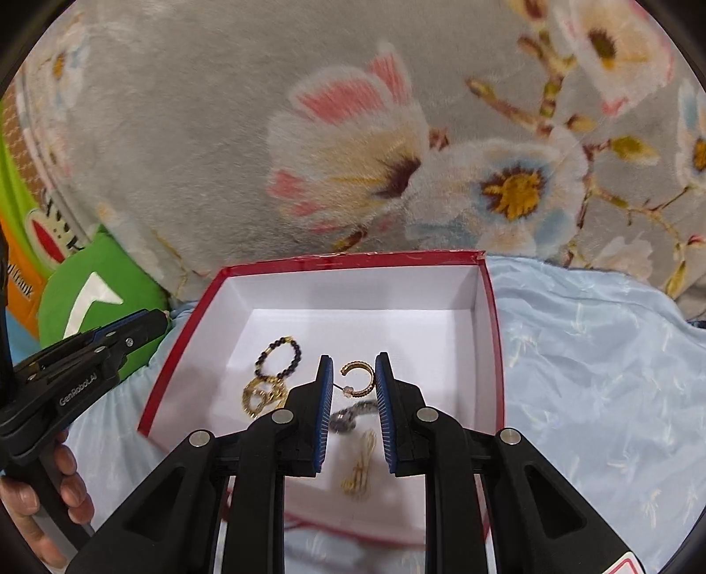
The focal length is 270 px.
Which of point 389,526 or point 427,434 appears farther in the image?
point 389,526

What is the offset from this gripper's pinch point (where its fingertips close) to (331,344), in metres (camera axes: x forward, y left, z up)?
(0.192, 0.028, -0.020)

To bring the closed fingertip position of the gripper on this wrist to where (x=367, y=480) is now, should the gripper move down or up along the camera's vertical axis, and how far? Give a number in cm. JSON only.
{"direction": "down", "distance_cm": 13.0}

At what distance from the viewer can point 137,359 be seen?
0.391 metres

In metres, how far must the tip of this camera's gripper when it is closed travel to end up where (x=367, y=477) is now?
0.151

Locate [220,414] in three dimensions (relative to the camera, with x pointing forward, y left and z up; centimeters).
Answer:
(29.1, 16.8, -14.7)

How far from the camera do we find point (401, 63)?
0.153 m

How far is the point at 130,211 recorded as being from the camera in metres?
0.302

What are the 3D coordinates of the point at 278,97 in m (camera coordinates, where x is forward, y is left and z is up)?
(0.187, 0.067, 0.175)

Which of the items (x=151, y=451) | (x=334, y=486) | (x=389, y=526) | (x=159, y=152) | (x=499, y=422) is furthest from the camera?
(x=151, y=451)

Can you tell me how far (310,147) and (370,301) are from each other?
0.188 m

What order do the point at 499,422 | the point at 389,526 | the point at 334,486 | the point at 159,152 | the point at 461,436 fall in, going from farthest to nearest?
the point at 159,152 > the point at 334,486 > the point at 389,526 > the point at 499,422 > the point at 461,436

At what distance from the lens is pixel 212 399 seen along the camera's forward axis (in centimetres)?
30.8

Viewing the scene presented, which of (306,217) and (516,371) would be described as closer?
(516,371)

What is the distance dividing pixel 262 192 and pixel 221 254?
0.458ft

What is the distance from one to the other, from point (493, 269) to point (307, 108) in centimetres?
26.3

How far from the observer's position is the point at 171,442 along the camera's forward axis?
0.233 metres

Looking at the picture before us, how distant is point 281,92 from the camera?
0.184 m

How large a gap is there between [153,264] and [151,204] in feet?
0.482

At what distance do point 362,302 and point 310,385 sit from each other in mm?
240

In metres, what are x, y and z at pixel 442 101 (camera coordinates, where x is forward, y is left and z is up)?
(0.175, -0.072, 0.161)

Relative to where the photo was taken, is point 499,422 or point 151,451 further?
point 151,451

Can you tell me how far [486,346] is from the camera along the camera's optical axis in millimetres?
217

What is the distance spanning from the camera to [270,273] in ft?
1.077

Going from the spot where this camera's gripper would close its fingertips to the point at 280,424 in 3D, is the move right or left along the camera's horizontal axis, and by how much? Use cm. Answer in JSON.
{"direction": "left", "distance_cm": 2.2}

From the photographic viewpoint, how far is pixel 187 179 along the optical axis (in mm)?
266

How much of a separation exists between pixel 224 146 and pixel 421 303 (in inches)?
11.03
